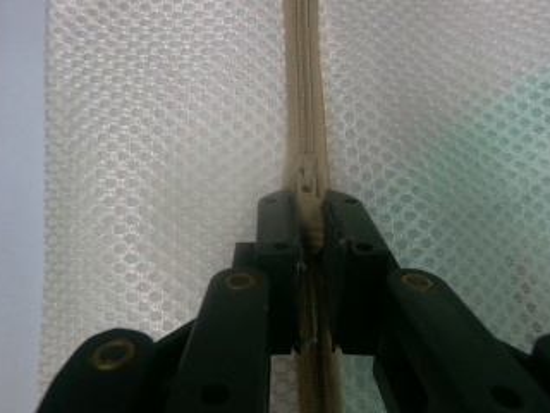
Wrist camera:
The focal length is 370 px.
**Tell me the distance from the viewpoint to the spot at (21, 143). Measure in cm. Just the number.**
12.2

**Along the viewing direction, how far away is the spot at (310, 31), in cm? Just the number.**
11.9

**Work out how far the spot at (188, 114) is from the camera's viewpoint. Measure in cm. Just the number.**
11.9

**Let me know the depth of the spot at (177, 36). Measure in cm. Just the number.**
12.2

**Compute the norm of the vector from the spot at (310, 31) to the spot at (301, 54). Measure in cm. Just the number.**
1.0

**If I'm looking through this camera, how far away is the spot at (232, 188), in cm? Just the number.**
11.7

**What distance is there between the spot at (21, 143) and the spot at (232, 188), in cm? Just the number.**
7.3

